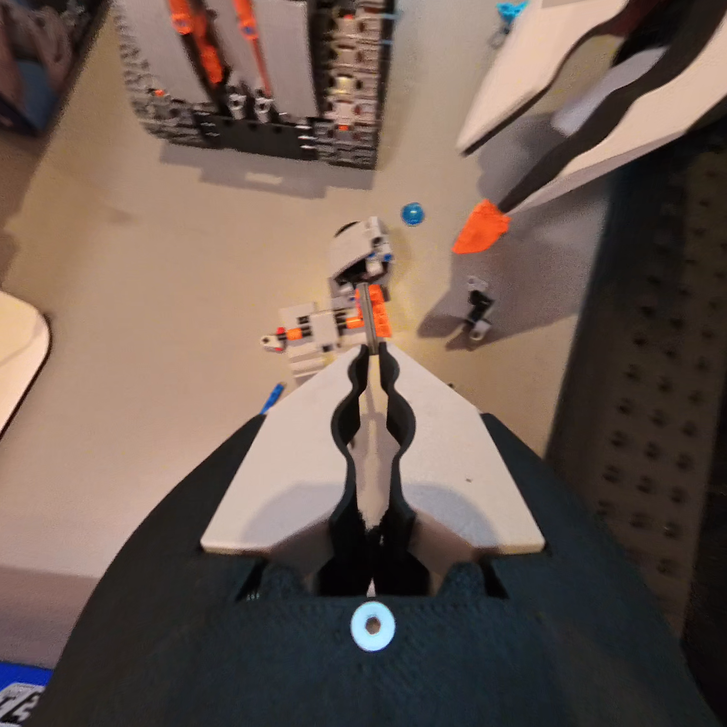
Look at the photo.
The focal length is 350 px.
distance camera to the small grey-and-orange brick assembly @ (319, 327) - 0.231 metres
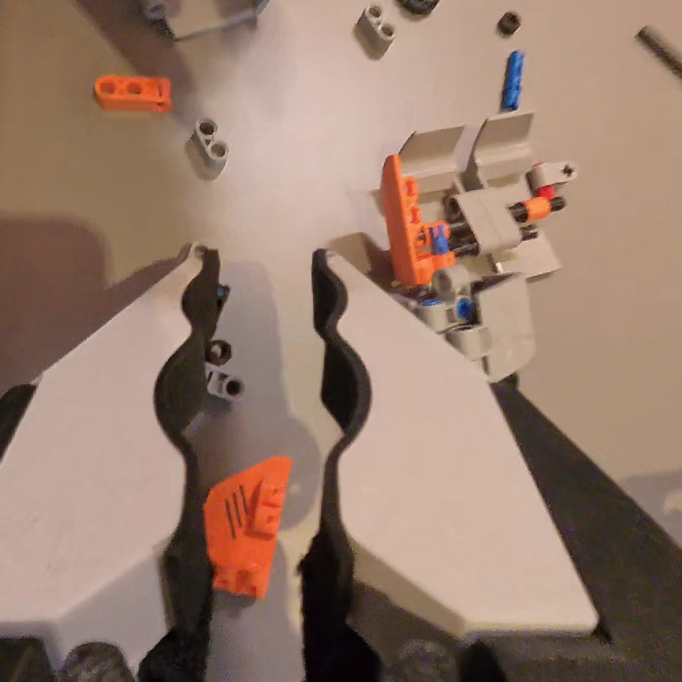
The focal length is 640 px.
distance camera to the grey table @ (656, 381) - 0.245 metres
